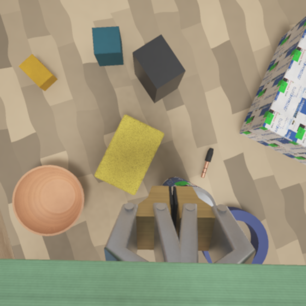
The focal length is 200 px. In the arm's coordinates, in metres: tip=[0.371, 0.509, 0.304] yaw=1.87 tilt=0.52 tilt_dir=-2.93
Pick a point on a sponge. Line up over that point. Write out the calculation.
Sponge: pixel (129, 154)
Spot straight below the gripper: (153, 174)
Gap right in the picture ~ -0.040 m
Gap up in the picture ~ 0.032 m
Picture right, in the arm's axes = (cos(yaw), sin(yaw)) = (cos(1.87), sin(1.87)) = (-0.295, 0.956)
Picture up, in the arm's axes = (-sin(yaw), cos(yaw)) = (-0.956, -0.295)
Move = gap right * picture right + gap up * picture up = -0.040 * (-0.295, 0.956) + 0.032 * (-0.956, -0.295) = (-0.019, -0.048) m
Target = tip + move = (0.371, 0.509) + (-0.019, -0.048) = (0.352, 0.461) m
Distance to move = sqrt((-0.019)**2 + (-0.048)**2) = 0.052 m
Lined up already (within 0.02 m)? 0.052 >= 0.02, so no
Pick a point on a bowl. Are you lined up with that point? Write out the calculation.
Bowl: pixel (48, 200)
Spot straight below the gripper: (153, 174)
Gap right in the picture ~ -0.177 m
Gap up in the picture ~ -0.047 m
Picture right, in the arm's axes = (cos(yaw), sin(yaw)) = (cos(1.87), sin(1.87)) = (-0.295, 0.956)
Picture up, in the arm's axes = (-sin(yaw), cos(yaw)) = (-0.956, -0.295)
Move = gap right * picture right + gap up * picture up = -0.177 * (-0.295, 0.956) + (-0.047) * (-0.956, -0.295) = (0.097, -0.155) m
Target = tip + move = (0.371, 0.509) + (0.097, -0.155) = (0.468, 0.354) m
Distance to move = sqrt(0.097**2 + (-0.155)**2) = 0.183 m
Lined up (within 0.02 m)? 0.183 >= 0.02, so no
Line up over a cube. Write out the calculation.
Cube: pixel (107, 46)
Spot straight below the gripper: (153, 174)
Gap right in the picture ~ -0.077 m
Gap up in the picture ~ 0.201 m
Picture right, in the arm's axes = (cos(yaw), sin(yaw)) = (cos(1.87), sin(1.87)) = (-0.295, 0.956)
Picture up, in the arm's axes = (-sin(yaw), cos(yaw)) = (-0.956, -0.295)
Move = gap right * picture right + gap up * picture up = -0.077 * (-0.295, 0.956) + 0.201 * (-0.956, -0.295) = (-0.169, -0.133) m
Target = tip + move = (0.371, 0.509) + (-0.169, -0.133) = (0.202, 0.376) m
Distance to move = sqrt((-0.169)**2 + (-0.133)**2) = 0.215 m
Lined up already (within 0.02 m)? 0.215 >= 0.02, so no
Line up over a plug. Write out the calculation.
Plug: pixel (207, 161)
Spot straight below the gripper: (153, 174)
Gap right in the picture ~ 0.091 m
Gap up in the picture ~ 0.025 m
Picture right, in the arm's axes = (cos(yaw), sin(yaw)) = (cos(1.87), sin(1.87)) = (-0.295, 0.956)
Picture up, in the arm's axes = (-sin(yaw), cos(yaw)) = (-0.956, -0.295)
Move = gap right * picture right + gap up * picture up = 0.091 * (-0.295, 0.956) + 0.025 * (-0.956, -0.295) = (-0.051, 0.080) m
Target = tip + move = (0.371, 0.509) + (-0.051, 0.080) = (0.320, 0.589) m
Distance to move = sqrt((-0.051)**2 + 0.080**2) = 0.095 m
Lined up already (within 0.02 m)? 0.095 >= 0.02, so no
